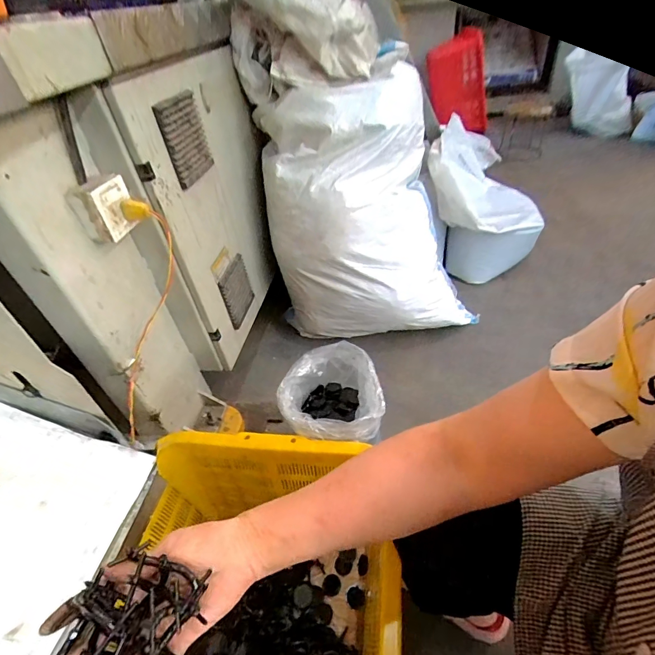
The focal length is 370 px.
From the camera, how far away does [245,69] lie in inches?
36.15

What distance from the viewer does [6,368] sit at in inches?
22.24

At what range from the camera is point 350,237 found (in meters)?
0.935

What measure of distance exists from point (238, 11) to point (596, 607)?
126.1cm

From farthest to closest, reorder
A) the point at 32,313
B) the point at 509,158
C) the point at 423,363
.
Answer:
the point at 509,158
the point at 423,363
the point at 32,313

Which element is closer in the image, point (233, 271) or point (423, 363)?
point (233, 271)

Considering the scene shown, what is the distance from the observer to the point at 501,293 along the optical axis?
1.280 metres

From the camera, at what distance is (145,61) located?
621 millimetres

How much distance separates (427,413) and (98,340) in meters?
0.736

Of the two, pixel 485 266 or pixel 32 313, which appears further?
pixel 485 266

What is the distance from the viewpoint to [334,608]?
0.653m

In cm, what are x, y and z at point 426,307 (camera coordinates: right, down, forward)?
(27.8, -5.6, 105.1)

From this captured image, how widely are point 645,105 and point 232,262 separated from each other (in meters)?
2.532

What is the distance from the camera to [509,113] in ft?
6.629

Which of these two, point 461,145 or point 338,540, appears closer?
point 338,540

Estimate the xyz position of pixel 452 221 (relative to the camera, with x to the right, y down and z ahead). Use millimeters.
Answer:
(420, -354, 1248)

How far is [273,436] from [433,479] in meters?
0.368

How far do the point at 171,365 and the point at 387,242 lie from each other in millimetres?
605

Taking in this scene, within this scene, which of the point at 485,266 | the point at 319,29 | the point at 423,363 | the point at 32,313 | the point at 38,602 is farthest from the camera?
the point at 485,266

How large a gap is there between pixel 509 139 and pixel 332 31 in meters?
1.638

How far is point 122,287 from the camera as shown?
2.259 ft

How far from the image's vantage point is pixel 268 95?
0.932 m

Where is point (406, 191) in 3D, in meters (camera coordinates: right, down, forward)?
(0.212, -0.365, 1.002)
